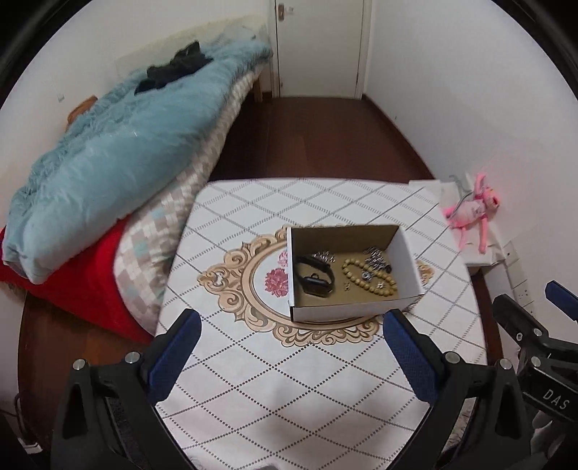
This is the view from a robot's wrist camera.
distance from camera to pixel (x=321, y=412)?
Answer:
23.4 cm or so.
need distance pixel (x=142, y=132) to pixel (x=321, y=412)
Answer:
Just about 62.1 cm.
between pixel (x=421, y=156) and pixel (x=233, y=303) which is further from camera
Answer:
Pixel (x=421, y=156) sits farther back.
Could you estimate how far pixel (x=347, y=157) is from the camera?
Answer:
Somewhere near 125.8 cm.
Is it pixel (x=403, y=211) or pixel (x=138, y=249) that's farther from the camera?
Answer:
Pixel (x=403, y=211) is deeper.
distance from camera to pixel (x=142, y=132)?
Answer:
Its depth is about 36.9 cm.
